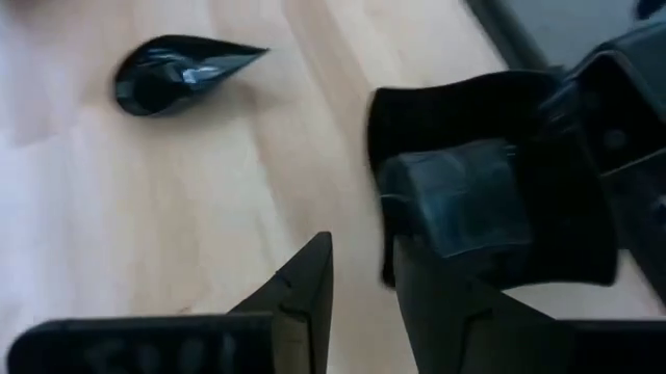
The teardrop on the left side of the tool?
yes
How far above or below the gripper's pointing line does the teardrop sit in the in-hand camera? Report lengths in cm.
up by 5.4 cm
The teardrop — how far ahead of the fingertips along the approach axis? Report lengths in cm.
about 9.1 cm
